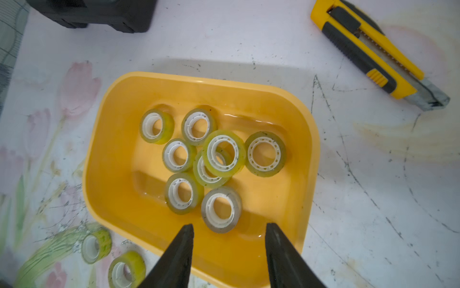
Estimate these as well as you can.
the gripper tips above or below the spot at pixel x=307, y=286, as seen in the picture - Above.
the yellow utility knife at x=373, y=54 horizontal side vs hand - Right.
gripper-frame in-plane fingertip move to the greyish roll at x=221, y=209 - Left: 0.8 cm, down: 7.7 cm.
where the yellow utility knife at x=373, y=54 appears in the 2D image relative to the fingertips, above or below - Above.
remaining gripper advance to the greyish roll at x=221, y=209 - 8.6 cm.
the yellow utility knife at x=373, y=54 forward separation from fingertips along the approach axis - 11.9 cm.
